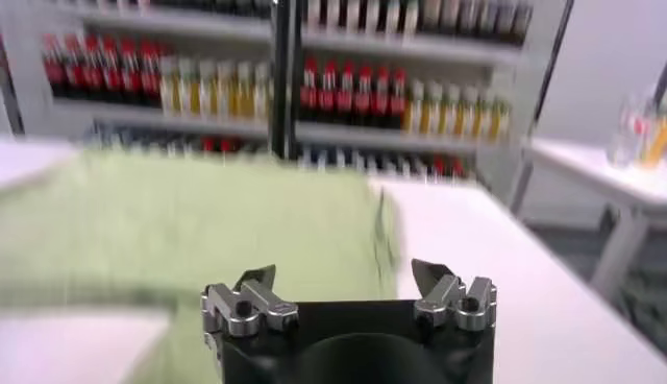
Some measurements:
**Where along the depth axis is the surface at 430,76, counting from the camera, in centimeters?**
~133.1 cm

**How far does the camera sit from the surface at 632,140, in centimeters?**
~82.2 cm

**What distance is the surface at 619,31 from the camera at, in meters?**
~1.888 m

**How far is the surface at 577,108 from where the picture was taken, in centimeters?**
~207.3 cm

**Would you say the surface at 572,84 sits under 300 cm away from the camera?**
Yes

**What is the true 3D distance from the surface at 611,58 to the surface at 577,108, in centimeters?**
~29.7 cm

